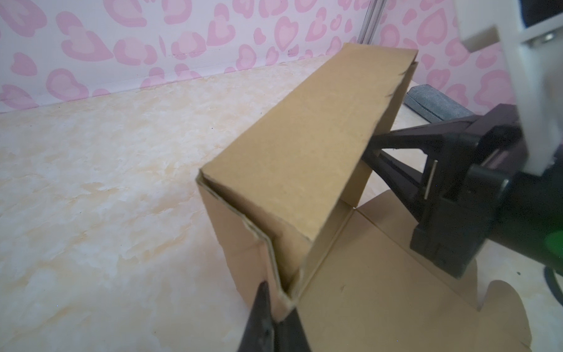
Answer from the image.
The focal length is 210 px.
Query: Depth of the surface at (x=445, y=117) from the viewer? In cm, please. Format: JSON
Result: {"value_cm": 42.9}
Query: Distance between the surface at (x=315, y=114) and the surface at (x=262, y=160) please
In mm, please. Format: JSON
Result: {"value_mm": 40}
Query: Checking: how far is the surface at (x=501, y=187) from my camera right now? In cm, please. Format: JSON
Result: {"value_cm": 9.5}
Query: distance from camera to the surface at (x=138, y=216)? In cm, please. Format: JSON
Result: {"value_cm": 25.6}
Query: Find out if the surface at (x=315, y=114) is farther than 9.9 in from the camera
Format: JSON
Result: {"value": false}
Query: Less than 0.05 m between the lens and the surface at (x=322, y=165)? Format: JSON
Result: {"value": false}
